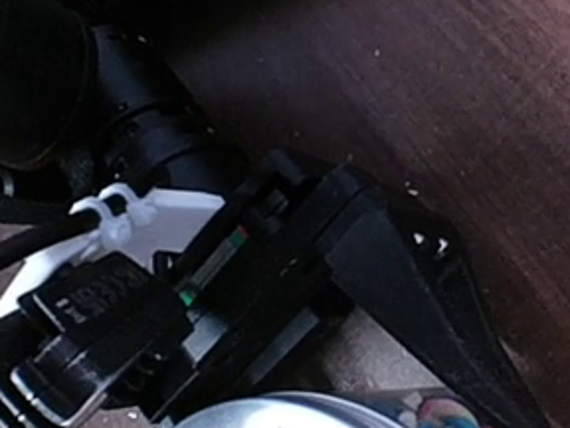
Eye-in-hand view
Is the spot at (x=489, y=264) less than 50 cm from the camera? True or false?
True
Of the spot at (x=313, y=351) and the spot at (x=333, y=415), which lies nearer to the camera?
spot at (x=333, y=415)
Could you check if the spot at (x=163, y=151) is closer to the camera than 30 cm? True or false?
True
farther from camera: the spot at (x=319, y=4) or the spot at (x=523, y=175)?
spot at (x=319, y=4)
